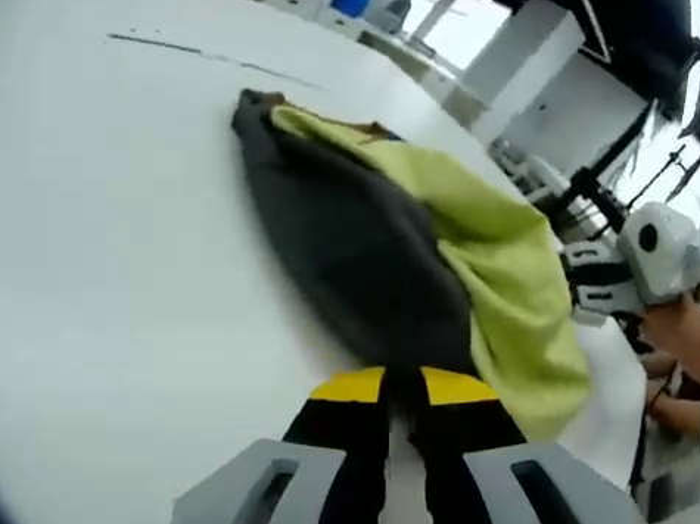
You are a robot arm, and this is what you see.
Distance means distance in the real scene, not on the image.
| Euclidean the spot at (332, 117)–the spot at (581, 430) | 38.5 centimetres |
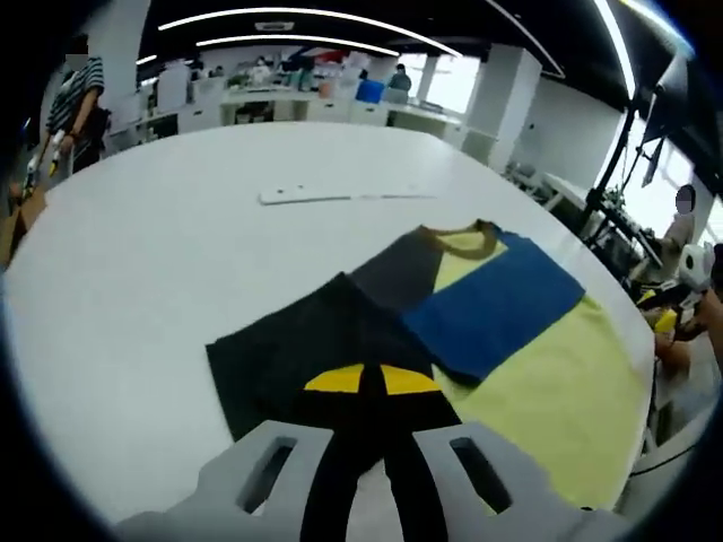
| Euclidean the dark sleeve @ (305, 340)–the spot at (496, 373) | 15.7 centimetres |
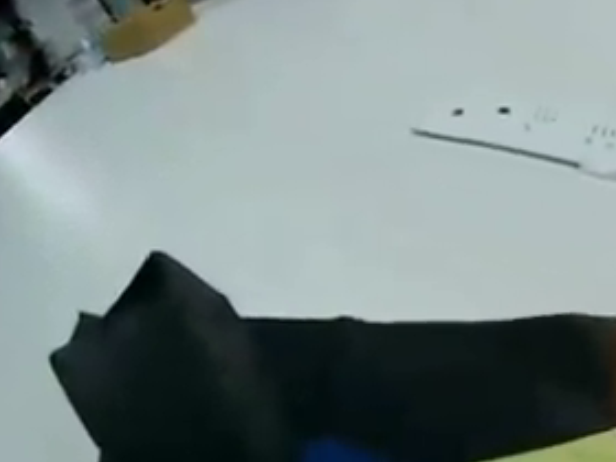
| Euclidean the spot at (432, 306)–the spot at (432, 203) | 7.3 centimetres |
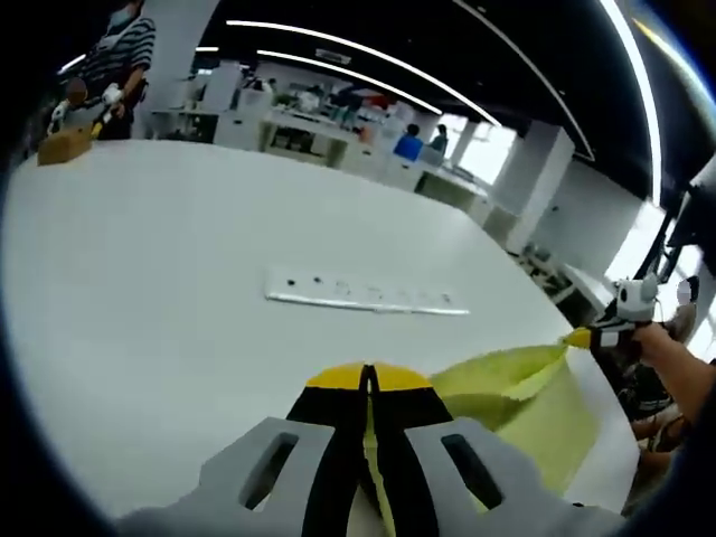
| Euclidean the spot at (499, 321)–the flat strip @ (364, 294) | 24.2 centimetres |
